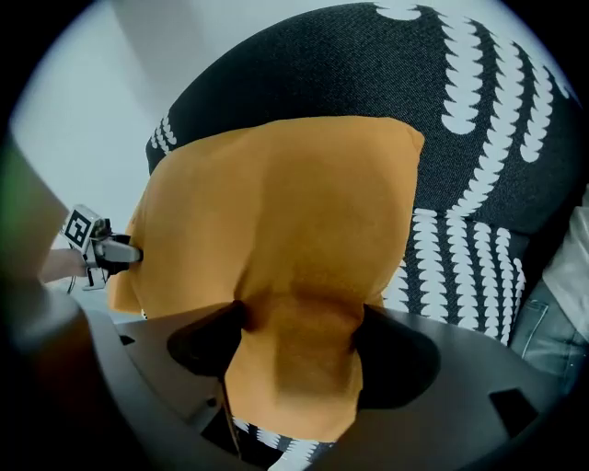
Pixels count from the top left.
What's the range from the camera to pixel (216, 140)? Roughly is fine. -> About 0.11 metres.
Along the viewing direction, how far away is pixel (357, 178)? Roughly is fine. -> About 0.09 metres from the camera.
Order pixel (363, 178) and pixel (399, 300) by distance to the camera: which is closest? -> Pixel (363, 178) is closer to the camera.
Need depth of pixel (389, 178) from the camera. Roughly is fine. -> It's roughly 0.09 metres from the lens.
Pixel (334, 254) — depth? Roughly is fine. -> Approximately 0.08 metres.
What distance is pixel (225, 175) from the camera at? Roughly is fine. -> Maybe 0.10 metres.
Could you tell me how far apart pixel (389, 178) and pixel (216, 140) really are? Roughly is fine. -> It comes to 0.16 metres.
